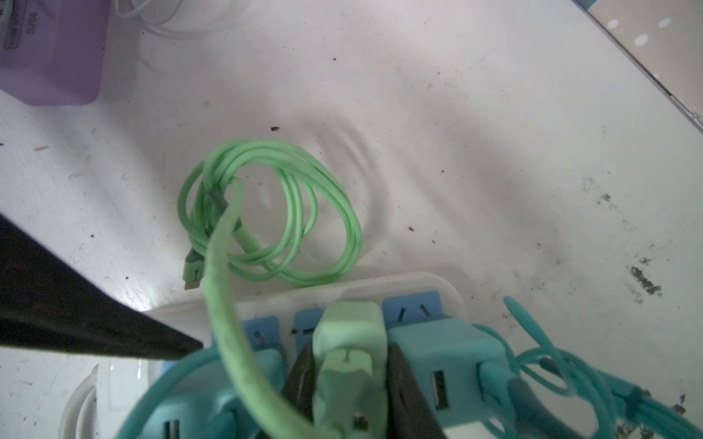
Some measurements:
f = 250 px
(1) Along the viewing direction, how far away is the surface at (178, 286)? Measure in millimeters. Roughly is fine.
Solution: The depth at the surface at (178, 286) is 146mm.
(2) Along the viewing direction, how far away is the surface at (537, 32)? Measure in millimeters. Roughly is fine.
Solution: The depth at the surface at (537, 32) is 203mm.
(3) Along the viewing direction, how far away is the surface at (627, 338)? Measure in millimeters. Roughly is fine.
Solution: The depth at the surface at (627, 338) is 168mm.
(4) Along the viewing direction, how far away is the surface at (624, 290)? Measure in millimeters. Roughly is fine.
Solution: The depth at the surface at (624, 290) is 174mm.
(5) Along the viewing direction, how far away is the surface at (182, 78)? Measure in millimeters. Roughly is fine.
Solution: The depth at the surface at (182, 78) is 168mm.
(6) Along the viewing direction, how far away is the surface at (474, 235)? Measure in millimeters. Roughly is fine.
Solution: The depth at the surface at (474, 235) is 170mm.
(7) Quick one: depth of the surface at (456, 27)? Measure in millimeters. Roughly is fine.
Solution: From the lens, the surface at (456, 27) is about 196mm away.
